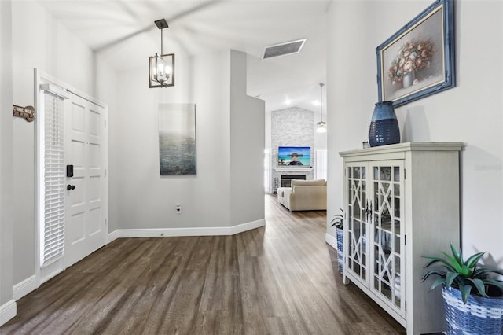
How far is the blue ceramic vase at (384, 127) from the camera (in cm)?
197.9
